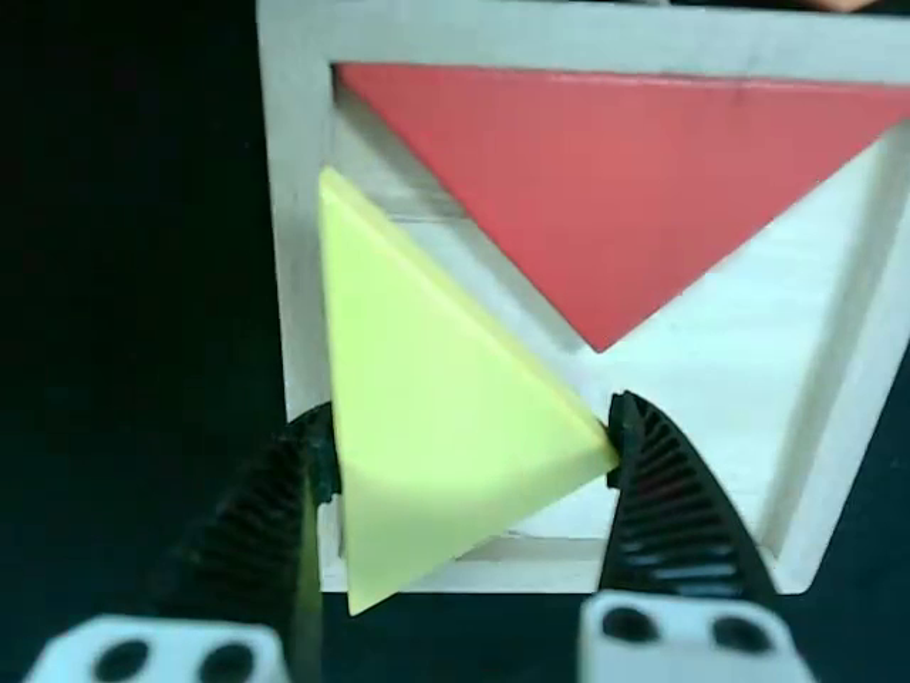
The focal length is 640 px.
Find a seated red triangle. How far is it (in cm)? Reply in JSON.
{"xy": [613, 172], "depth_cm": 12.9}
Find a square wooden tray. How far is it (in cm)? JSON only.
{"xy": [293, 215], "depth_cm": 13.0}
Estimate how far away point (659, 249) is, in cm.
13.6
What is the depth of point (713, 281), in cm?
14.4
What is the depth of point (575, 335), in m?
0.149
